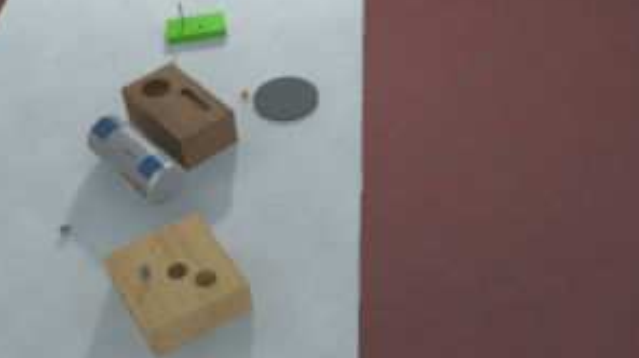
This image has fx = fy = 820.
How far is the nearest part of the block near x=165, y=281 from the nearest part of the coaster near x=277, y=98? 8.2 in
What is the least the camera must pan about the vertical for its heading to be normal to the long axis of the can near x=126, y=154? 47°
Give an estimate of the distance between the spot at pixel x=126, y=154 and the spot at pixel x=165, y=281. 7.7 in
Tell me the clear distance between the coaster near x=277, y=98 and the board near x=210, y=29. 5.0 in
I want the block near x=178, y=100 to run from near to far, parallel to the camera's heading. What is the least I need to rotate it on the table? 39°
